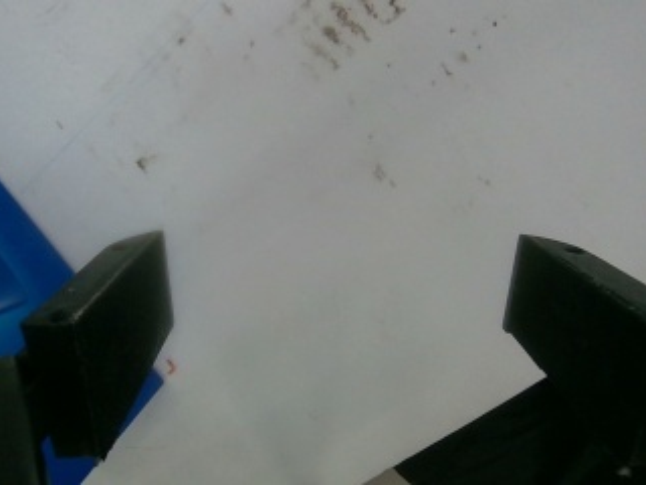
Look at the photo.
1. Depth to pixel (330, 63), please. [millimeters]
244 millimeters.
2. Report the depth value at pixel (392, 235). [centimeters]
26.2 centimeters.
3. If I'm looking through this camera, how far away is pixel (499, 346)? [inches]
10.7 inches.
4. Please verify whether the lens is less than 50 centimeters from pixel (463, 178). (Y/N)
Y.
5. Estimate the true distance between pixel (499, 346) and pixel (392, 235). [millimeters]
95 millimeters.
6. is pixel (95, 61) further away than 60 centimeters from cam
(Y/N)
N.
